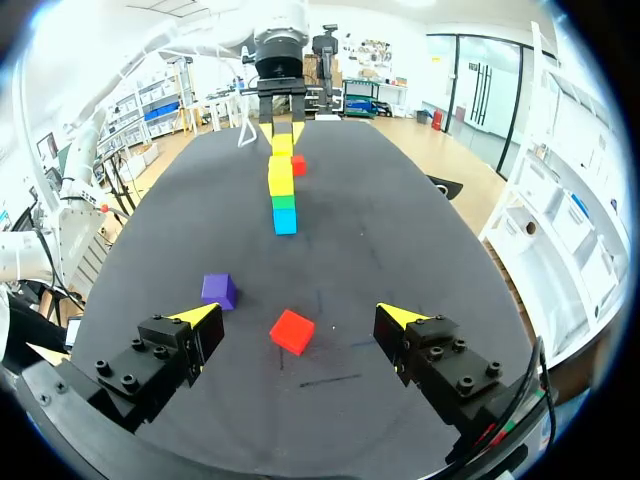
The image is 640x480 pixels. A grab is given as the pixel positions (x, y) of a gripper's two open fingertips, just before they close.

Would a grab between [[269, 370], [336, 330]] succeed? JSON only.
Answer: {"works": false, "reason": "slips"}

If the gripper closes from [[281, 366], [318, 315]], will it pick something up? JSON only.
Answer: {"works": true}

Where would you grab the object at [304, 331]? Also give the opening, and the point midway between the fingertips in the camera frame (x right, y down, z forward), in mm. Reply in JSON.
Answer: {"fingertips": [[271, 324], [317, 349]], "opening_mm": 53, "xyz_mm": [-12, 102, 189]}

